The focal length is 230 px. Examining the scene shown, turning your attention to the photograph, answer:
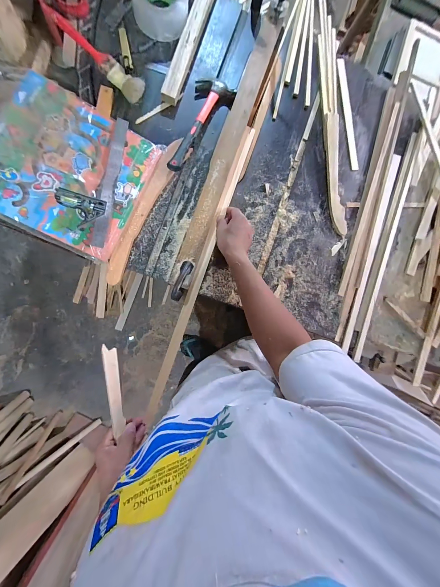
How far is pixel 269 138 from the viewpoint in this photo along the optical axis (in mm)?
610

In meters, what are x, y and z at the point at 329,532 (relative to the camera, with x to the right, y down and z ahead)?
(0.073, 0.160, 0.154)

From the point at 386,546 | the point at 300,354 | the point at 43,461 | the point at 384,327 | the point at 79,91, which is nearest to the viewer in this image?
the point at 386,546

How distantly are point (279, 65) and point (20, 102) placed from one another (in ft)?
2.057

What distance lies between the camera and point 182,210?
0.572 meters

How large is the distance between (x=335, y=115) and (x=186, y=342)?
1225 mm

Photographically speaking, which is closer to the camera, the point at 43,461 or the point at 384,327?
the point at 384,327

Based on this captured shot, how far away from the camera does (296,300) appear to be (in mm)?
607

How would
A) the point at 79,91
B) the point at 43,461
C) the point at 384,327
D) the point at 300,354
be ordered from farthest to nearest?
1. the point at 43,461
2. the point at 384,327
3. the point at 79,91
4. the point at 300,354

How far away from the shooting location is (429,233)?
0.667m

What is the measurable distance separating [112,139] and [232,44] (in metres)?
0.428

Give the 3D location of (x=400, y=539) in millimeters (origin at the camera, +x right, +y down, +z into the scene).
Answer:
(112, 153, 143)

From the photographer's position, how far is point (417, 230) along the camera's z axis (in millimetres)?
667

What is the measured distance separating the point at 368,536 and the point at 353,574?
23mm

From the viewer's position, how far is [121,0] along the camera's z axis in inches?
21.82

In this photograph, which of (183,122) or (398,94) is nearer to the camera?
(183,122)

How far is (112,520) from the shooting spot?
0.788 ft

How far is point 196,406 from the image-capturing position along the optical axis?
1.209 feet

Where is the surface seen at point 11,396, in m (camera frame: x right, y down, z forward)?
(-1.181, 0.583, 1.277)

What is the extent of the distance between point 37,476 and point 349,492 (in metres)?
1.596

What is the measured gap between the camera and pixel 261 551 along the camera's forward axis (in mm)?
154

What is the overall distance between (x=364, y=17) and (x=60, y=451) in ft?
8.942

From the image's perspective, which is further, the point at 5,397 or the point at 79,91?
the point at 5,397
